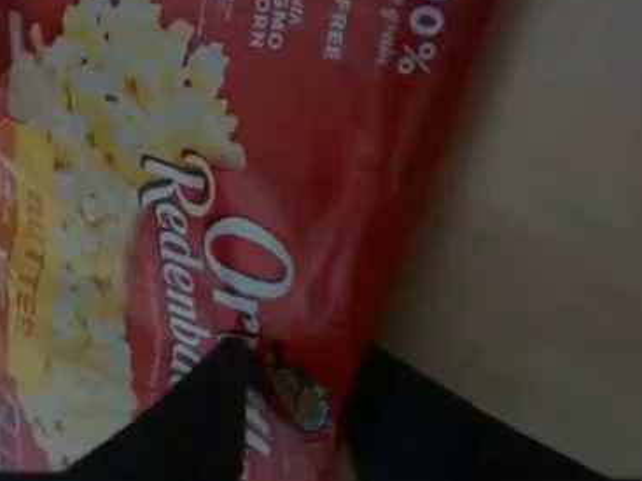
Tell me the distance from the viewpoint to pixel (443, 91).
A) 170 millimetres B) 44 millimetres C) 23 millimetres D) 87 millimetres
D)
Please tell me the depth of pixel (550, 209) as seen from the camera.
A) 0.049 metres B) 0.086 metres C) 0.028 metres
B)
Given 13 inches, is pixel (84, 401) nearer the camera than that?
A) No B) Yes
B)
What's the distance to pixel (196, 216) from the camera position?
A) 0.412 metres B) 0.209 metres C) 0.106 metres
C)
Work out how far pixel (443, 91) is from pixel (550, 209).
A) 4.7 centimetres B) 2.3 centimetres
B)
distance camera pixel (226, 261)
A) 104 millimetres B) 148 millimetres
A)
